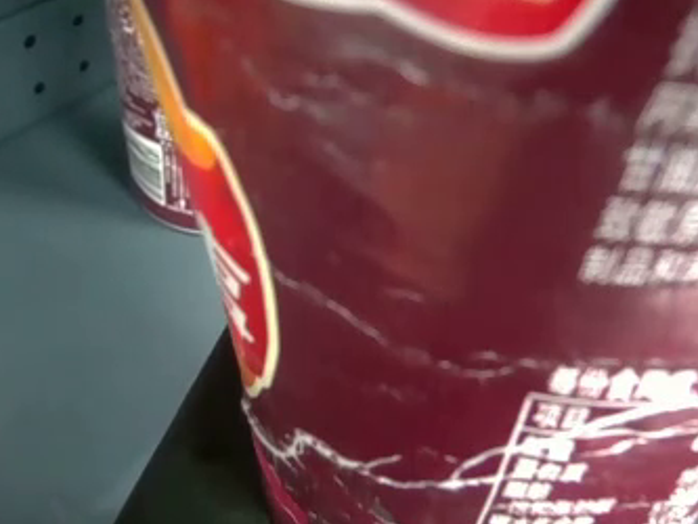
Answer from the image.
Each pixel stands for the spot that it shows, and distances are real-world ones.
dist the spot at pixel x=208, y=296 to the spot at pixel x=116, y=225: 0.048 m
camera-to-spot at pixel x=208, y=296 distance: 0.263 m
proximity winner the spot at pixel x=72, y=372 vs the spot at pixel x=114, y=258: the spot at pixel x=72, y=372
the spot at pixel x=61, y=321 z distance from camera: 0.240 m
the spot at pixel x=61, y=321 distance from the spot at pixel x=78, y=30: 0.133 m
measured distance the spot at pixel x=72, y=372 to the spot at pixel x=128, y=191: 0.089 m
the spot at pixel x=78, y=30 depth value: 0.299 m
